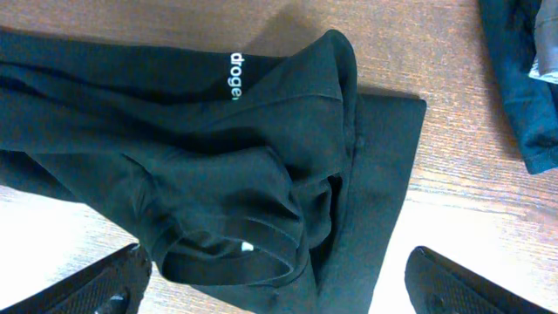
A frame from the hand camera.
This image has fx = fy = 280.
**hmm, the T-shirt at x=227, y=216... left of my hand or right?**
left

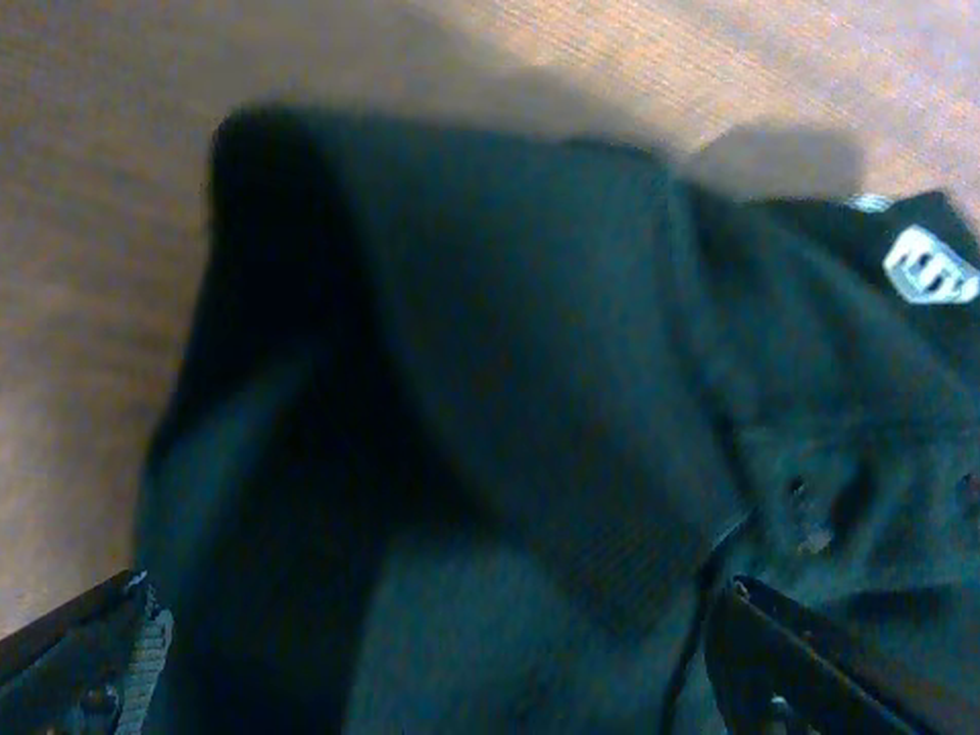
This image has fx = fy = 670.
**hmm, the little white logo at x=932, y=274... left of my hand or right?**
right

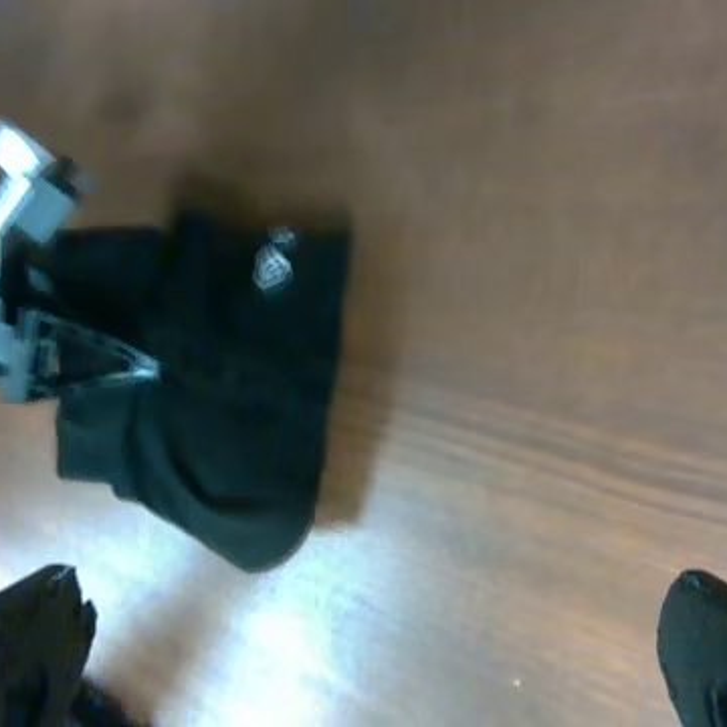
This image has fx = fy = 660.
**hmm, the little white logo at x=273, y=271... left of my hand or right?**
left

